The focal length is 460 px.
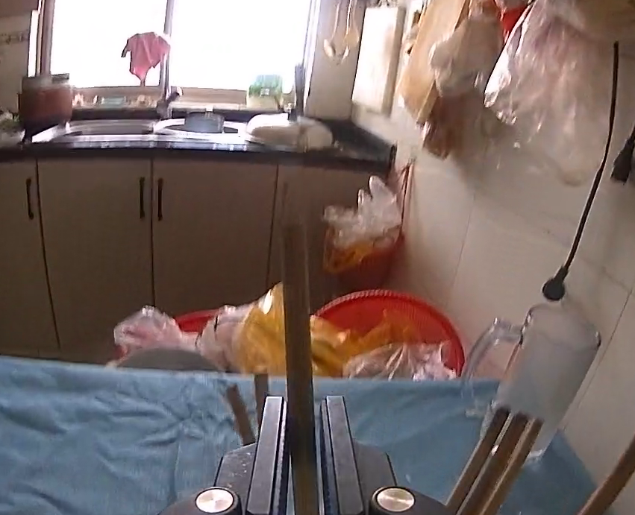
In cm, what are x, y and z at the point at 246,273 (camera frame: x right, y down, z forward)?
(-22.6, 5.1, 145.6)

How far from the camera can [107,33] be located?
1635mm

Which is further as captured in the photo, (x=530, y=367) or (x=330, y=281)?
(x=330, y=281)

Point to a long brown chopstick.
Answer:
[298,347]

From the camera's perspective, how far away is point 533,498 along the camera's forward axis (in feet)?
1.206

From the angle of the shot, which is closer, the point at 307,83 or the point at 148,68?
the point at 148,68

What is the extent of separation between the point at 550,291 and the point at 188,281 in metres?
1.111

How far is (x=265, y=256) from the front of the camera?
144.6 cm

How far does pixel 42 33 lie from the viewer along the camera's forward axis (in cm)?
151.9

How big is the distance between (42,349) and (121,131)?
2.721 feet

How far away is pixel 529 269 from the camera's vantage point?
724 millimetres

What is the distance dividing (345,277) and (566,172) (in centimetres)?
80.2

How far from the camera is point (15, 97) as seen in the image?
59.95 inches

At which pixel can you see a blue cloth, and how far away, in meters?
(48, 466), 0.321 meters

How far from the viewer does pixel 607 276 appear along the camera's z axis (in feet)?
1.778

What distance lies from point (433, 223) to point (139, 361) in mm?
737

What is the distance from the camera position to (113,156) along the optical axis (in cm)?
122.7

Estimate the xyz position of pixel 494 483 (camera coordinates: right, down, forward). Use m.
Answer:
(0.077, 0.096, 0.170)
